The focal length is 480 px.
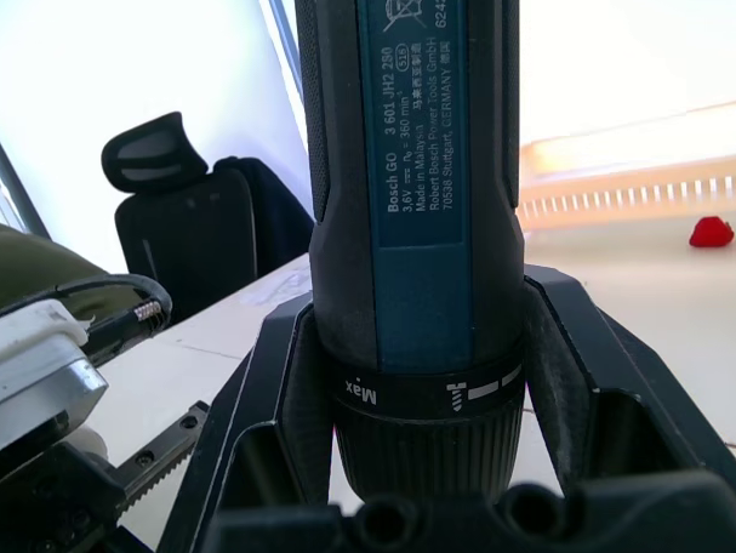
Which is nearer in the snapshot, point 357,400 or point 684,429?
point 684,429

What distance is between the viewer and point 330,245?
0.238ft

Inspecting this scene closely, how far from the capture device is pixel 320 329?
81 mm

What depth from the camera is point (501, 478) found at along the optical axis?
0.288 ft

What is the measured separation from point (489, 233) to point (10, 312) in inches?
4.78

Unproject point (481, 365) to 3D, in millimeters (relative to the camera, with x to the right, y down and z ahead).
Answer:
(18, 14, 75)

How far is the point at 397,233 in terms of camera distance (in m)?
0.07

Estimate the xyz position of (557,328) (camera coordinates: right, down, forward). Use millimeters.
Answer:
(27, 7, 68)

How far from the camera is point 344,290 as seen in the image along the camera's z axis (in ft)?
0.24

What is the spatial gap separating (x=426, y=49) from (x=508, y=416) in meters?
0.06

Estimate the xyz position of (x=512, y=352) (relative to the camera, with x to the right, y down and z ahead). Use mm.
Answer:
(24, 13, 78)

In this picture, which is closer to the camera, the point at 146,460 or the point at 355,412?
the point at 355,412

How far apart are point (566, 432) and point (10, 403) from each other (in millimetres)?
120

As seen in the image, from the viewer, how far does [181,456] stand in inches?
7.00

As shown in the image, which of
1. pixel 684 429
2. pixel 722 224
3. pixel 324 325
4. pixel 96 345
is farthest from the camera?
pixel 722 224

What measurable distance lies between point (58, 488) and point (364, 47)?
16.3 cm

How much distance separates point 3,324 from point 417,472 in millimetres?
104

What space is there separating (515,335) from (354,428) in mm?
32

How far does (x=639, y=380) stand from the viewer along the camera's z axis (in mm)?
61

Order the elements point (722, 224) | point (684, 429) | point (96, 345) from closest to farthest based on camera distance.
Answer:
point (684, 429) < point (96, 345) < point (722, 224)

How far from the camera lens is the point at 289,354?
72 mm

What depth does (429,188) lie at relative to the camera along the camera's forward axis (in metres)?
0.07
